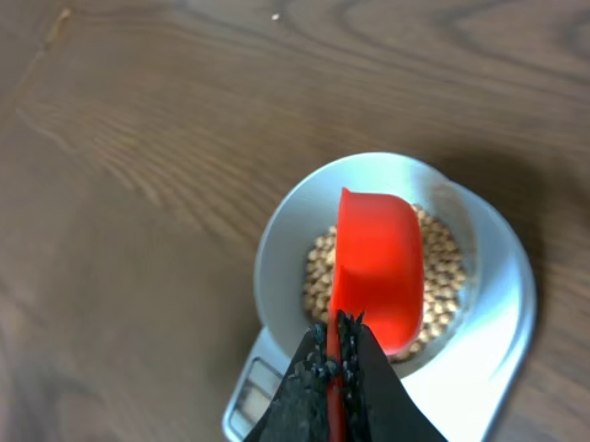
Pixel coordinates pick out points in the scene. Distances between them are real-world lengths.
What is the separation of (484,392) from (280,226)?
0.141 m

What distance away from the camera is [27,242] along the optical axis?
0.552 metres

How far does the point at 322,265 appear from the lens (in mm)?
242

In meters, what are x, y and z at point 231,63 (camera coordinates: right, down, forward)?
(-0.068, -0.173, 0.442)

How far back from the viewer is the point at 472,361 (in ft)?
0.639

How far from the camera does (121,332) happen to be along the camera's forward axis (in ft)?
1.316

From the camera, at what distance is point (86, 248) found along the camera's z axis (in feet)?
1.563

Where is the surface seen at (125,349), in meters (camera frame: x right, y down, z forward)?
(-0.158, 0.121, 0.389)

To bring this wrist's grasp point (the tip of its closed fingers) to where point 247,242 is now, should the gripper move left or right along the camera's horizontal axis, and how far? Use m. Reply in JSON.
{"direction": "left", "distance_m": 0.047}

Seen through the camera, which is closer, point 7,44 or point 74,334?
point 74,334

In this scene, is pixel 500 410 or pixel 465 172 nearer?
pixel 500 410

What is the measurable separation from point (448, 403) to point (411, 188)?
113 millimetres

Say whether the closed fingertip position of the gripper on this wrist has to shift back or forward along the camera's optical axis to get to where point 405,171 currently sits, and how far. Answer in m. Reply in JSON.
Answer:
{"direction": "forward", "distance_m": 0.100}

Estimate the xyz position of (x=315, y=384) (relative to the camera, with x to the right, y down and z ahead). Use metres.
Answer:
(0.004, 0.030, 0.073)

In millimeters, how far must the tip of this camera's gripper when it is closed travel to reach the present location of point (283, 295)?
137

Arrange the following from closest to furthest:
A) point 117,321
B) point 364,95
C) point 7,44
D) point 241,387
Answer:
point 241,387 < point 364,95 < point 117,321 < point 7,44

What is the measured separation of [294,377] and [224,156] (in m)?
0.344

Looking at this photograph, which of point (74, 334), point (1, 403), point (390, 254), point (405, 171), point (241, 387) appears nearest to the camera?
point (390, 254)

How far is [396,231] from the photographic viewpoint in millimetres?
128

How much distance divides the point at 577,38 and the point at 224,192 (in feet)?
0.997

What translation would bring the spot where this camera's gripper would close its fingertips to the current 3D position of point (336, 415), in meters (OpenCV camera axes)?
(-0.001, -0.004, -0.032)

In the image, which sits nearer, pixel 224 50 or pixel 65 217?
pixel 224 50

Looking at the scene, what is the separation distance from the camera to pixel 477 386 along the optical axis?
0.194m

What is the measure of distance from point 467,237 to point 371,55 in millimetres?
223

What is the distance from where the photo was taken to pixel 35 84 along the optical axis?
0.717m

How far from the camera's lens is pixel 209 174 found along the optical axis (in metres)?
0.403

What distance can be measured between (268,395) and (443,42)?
0.296m
